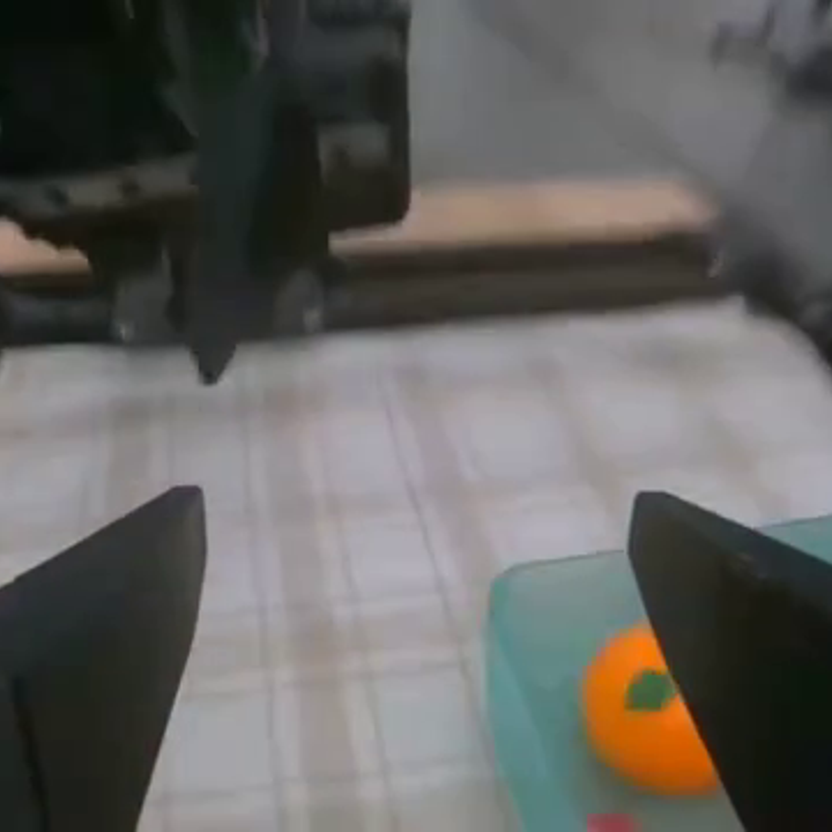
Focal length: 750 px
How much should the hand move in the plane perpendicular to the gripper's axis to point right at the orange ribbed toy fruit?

3.4 in to the right, 4.9 in down

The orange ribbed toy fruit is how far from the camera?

9.6 in

